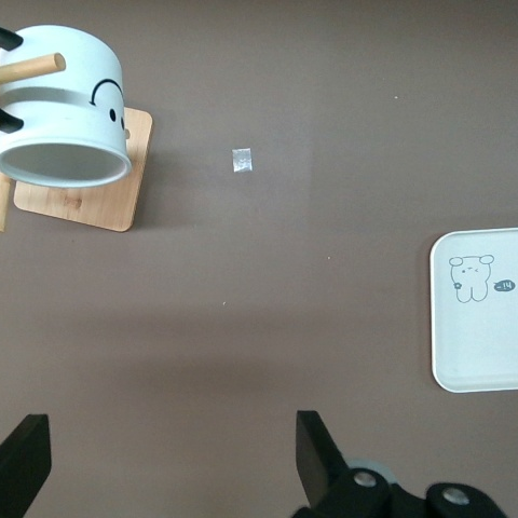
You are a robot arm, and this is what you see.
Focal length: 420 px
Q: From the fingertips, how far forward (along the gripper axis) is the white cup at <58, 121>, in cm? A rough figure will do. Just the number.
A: 12
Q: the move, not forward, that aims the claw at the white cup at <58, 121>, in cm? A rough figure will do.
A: left 8 and up 14
